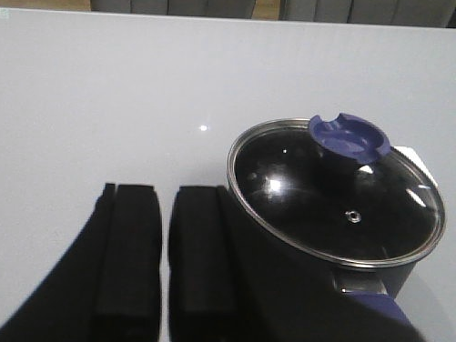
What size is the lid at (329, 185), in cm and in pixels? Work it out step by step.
Real span: about 16.6 cm
Opposite edges: (264, 123), (408, 261)
Span in the image = sqrt((408 - 264)^2 + (261 - 123)^2) = 199 px
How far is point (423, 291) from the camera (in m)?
0.391
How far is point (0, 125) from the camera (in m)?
0.551
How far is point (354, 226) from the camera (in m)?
0.323
